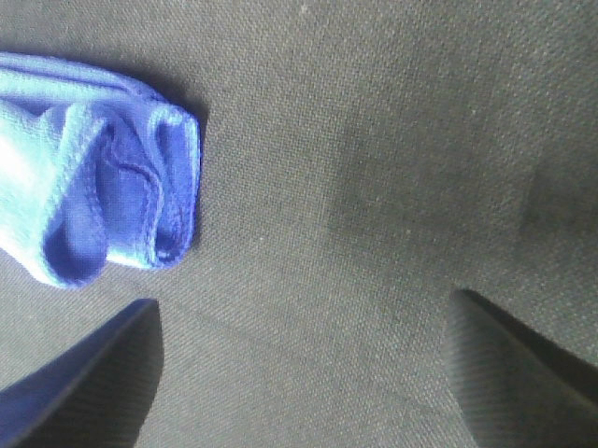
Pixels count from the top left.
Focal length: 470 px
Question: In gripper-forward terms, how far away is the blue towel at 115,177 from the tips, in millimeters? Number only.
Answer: 70

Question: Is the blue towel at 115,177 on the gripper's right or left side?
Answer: left

